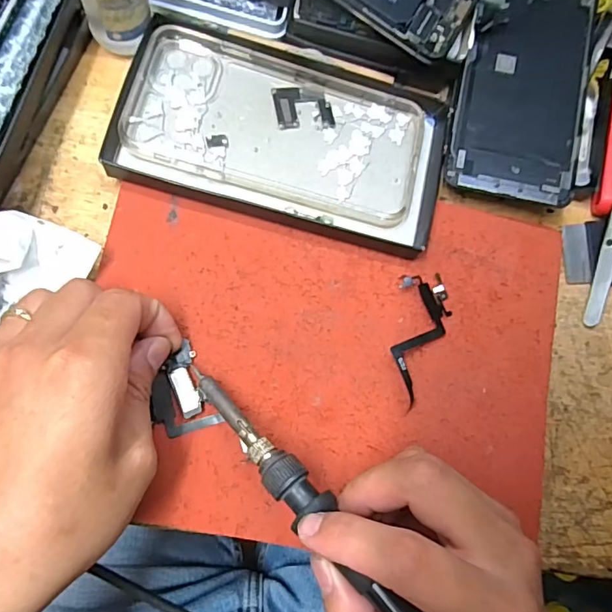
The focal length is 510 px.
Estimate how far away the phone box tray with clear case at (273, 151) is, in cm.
28.8
